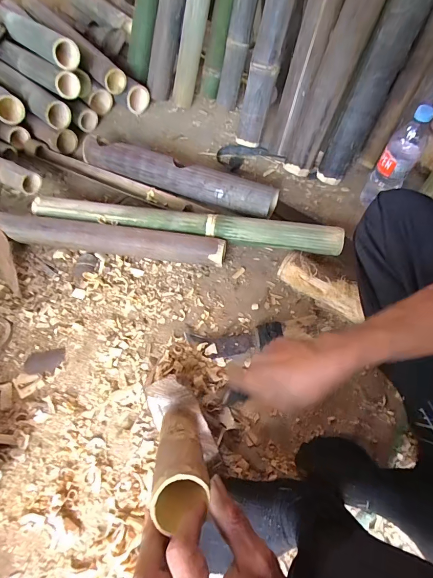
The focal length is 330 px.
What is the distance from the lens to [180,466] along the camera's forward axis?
283 mm

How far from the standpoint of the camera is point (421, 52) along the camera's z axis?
65.4 cm

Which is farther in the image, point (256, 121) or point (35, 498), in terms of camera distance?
point (256, 121)

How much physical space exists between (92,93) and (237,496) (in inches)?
39.50

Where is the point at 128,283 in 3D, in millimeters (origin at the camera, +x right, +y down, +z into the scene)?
(-179, -11, 666)

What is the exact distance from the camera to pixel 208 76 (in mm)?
941

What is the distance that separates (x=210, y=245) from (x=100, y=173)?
37.5 centimetres

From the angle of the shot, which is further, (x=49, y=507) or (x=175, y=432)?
(x=49, y=507)

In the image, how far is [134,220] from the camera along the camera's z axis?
68.8cm

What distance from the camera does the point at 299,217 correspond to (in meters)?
0.773

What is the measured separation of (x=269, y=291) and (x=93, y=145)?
551 mm

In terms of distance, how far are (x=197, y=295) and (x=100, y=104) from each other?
2.205 ft

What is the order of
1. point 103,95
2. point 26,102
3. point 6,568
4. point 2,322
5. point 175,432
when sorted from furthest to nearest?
point 103,95 > point 26,102 > point 2,322 > point 6,568 > point 175,432

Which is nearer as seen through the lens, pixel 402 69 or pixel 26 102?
pixel 402 69

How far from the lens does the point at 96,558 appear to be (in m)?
0.437

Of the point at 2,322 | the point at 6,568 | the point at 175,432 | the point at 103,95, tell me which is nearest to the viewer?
the point at 175,432

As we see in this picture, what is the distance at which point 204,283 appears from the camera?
675 millimetres

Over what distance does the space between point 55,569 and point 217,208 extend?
684 millimetres

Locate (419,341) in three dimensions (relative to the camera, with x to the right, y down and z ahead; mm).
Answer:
(204, 52, 331)

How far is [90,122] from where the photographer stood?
941 mm

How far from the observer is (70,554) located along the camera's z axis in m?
0.441

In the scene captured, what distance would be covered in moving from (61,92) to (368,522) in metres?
1.069

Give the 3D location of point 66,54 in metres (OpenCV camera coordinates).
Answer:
(-0.356, -0.559, 0.782)
